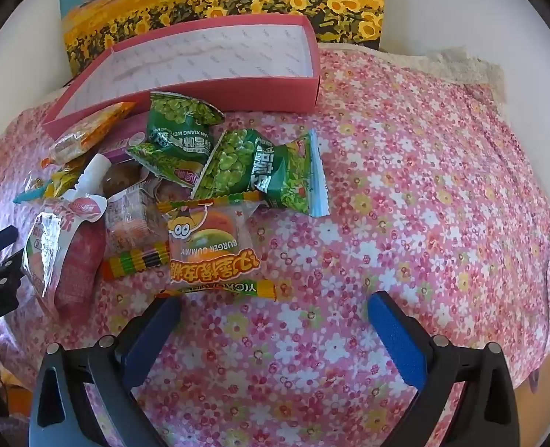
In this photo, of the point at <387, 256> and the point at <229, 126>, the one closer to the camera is the point at <387, 256>.
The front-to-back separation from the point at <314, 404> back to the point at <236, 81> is 4.4 cm.
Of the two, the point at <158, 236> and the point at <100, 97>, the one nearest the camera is the point at <158, 236>.
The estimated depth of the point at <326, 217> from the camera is 12.1 cm.
